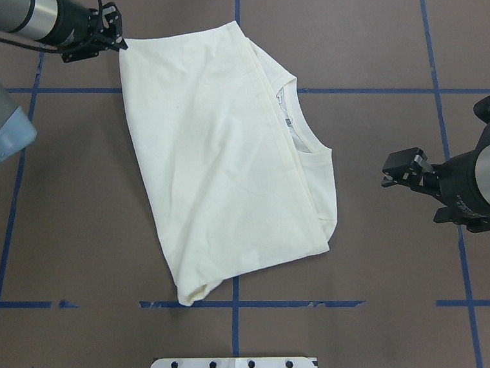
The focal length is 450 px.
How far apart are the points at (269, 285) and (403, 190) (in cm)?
30.2
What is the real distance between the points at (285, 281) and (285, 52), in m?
0.45
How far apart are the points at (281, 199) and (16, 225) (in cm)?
47.2
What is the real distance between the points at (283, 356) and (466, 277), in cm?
34.3
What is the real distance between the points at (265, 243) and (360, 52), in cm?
44.1
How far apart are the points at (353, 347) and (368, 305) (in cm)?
7.2
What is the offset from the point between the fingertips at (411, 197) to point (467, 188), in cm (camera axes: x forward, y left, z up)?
-16.1, -0.2, 2.9
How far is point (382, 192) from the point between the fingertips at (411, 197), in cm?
18.7
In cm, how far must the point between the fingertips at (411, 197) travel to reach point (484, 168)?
19.4
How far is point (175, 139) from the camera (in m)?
0.85
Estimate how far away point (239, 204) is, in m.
0.80
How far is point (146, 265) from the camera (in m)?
0.78
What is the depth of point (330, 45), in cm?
93.7
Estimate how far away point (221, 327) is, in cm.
74.3
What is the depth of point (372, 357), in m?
0.73
